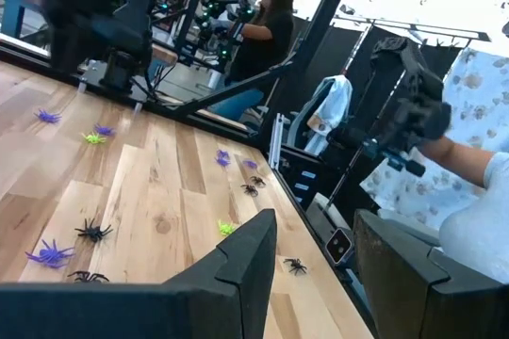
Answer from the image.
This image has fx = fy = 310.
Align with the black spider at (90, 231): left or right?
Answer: left
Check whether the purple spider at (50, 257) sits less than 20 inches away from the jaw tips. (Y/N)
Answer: Y
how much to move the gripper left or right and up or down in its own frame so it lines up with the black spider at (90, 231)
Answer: left: 21.8 centimetres; down: 11.0 centimetres
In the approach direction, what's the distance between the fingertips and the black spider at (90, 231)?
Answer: 17.8 centimetres
